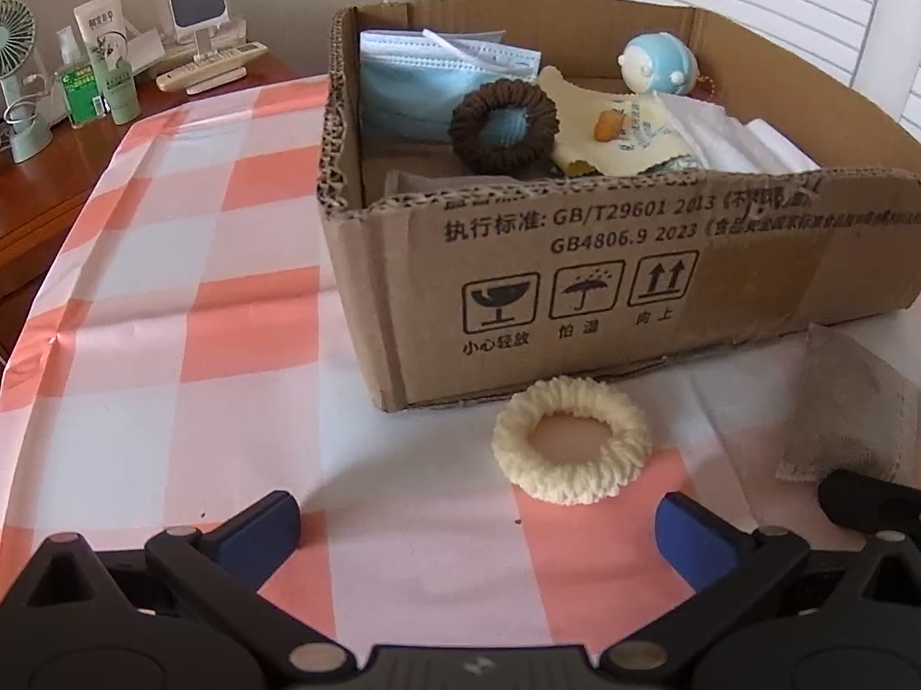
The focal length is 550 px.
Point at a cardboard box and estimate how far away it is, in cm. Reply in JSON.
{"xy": [469, 291], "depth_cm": 13.6}
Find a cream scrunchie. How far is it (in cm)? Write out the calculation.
Position in the image: (583, 483)
Edges: (492, 441), (650, 441)
Apparent size = 650 - 492 = 158 px
Actual size ~ 4.6 cm
Distance from the camera = focal length * actual size / apparent size = 550 * 4.6 / 158 = 16.0 cm
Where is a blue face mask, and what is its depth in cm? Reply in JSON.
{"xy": [417, 77], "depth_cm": 21.7}
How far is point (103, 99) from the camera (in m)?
0.48
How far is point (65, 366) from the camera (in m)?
0.18
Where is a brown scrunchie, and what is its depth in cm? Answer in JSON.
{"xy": [506, 93], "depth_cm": 21.2}
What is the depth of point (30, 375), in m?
0.18
